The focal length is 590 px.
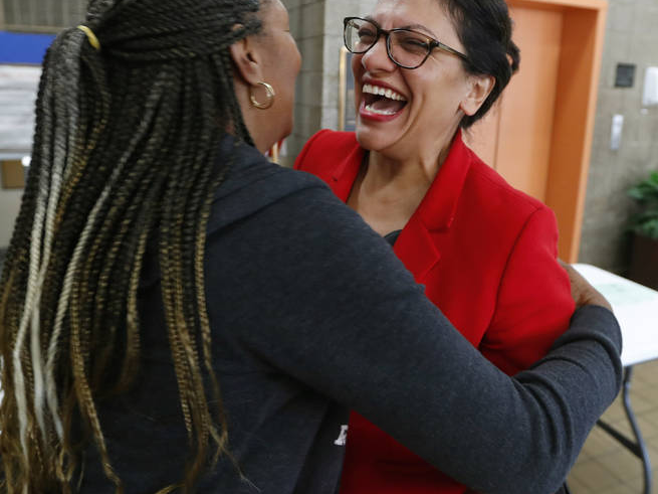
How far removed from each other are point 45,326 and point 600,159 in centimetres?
463

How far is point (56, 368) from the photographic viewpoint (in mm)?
695

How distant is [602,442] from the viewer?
2.91 meters

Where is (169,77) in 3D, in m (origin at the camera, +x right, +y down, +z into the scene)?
(-0.19, -0.20, 0.68)

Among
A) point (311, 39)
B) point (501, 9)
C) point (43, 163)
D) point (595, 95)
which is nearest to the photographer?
point (43, 163)

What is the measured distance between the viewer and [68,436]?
2.31 feet

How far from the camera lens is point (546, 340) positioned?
3.23 feet

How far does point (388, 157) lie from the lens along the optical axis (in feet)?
4.42

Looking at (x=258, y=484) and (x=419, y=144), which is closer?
(x=258, y=484)

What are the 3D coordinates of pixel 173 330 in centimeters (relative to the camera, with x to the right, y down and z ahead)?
(-16, 9, 63)

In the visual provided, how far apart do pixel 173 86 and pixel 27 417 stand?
430 millimetres

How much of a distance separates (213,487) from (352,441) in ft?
1.26

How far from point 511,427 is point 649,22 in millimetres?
4765

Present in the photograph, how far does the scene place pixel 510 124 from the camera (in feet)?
14.1

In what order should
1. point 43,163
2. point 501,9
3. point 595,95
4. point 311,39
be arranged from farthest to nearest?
point 595,95 > point 311,39 > point 501,9 > point 43,163

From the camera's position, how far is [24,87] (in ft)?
13.3

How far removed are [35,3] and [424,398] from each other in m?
9.19

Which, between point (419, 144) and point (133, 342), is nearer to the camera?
point (133, 342)

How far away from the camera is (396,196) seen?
132 cm

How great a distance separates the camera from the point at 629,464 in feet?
8.96

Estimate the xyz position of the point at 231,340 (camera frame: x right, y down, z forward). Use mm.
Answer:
(-102, 97, 625)

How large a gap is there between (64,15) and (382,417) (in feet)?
28.7

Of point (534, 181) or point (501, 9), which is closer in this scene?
point (501, 9)
